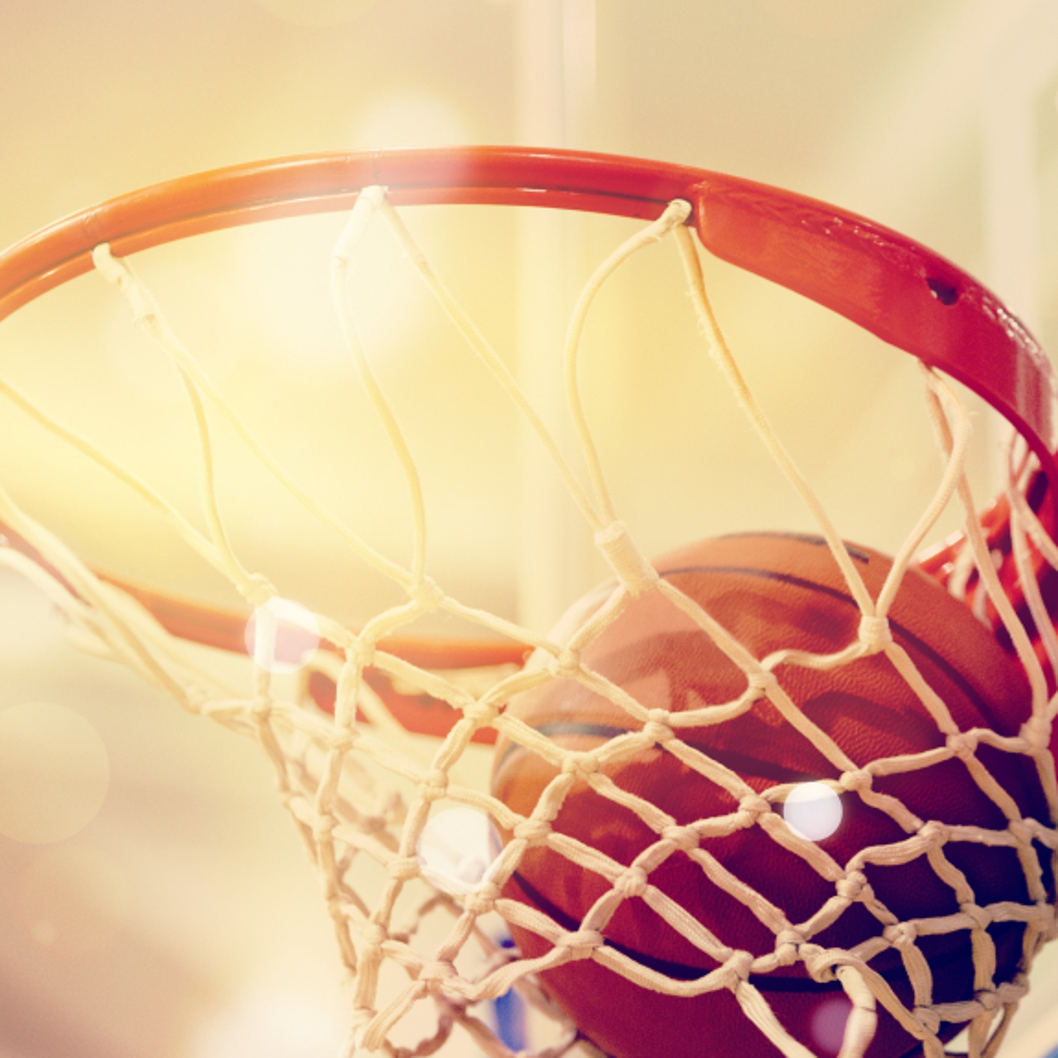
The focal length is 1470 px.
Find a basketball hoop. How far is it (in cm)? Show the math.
Pixel: (503, 701)
Edges: (15, 251), (1018, 977)
Size in the image = √((1018 - 15)² + (977 - 251)²) = 1238 px
Actual size ≈ 49.4 cm
Depth = focal length · actual size / size in the image = 1470 · 49.4 / 1238 = 58.7 cm
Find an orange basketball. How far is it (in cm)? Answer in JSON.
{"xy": [764, 760], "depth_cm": 56.2}
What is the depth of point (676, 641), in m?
0.589
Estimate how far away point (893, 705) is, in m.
0.574
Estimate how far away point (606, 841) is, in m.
0.575
